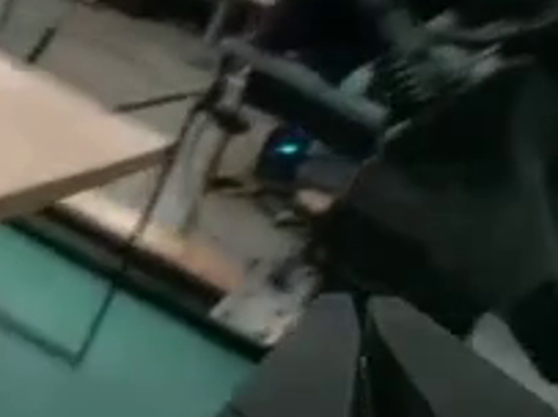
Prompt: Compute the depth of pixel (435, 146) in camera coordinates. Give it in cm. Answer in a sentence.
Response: The distance between the camera and pixel (435, 146) comes out to 27.6 cm.

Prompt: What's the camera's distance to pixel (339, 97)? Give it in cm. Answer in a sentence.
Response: The camera is separated from pixel (339, 97) by 29.1 cm.

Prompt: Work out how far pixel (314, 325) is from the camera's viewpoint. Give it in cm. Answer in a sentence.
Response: Pixel (314, 325) has a depth from the camera of 9.6 cm.

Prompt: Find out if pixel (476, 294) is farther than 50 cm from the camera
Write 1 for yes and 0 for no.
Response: 0

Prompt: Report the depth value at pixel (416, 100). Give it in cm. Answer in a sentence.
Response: The picture puts pixel (416, 100) at a depth of 27.9 cm.

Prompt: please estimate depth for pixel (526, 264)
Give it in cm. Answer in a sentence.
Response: From the viewpoint of this photo, pixel (526, 264) is 26.7 cm away.

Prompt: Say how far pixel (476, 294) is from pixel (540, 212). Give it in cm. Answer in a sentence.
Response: The segment joining pixel (476, 294) and pixel (540, 212) has a length of 3.2 cm.

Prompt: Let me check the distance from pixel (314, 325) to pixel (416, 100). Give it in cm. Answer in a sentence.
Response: The distance separating pixel (314, 325) and pixel (416, 100) is roughly 19.2 cm.

